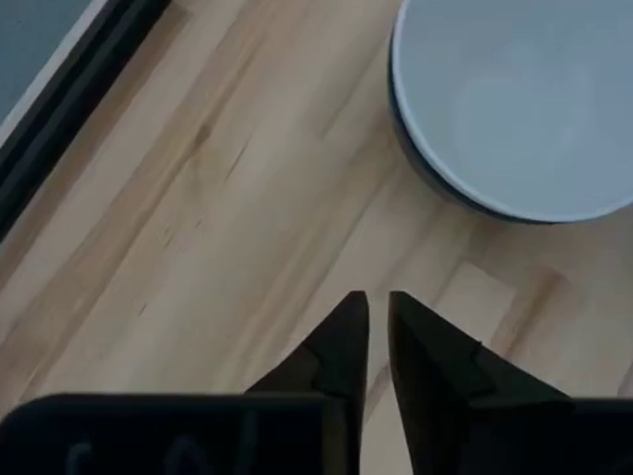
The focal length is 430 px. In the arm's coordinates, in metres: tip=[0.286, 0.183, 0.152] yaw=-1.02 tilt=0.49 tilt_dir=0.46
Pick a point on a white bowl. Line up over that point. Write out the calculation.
White bowl: at (549, 86)
Going straight down, the gripper lands at: (350, 308)
Error right in the image ≈ 0.105 m
Error up in the image ≈ 0.119 m
Image right, in the arm's axes = (cos(yaw), sin(yaw)) = (cos(-1.02), sin(-1.02)) = (0.523, -0.852)
Image up, in the arm's axes = (-sin(yaw), cos(yaw)) = (0.852, 0.523)
Move = error right · image right + error up · image up = 0.105 · (0.523, -0.852) + 0.119 · (0.852, 0.523) = (0.156, -0.027) m
New position = tip + move = (0.286, 0.183) + (0.156, -0.027) = (0.442, 0.156) m
Length of the move = √(0.156² + (-0.027)²) = 0.158 m
Lined up before moving (within 0.02 m)? 0.158 ≥ 0.02, so no
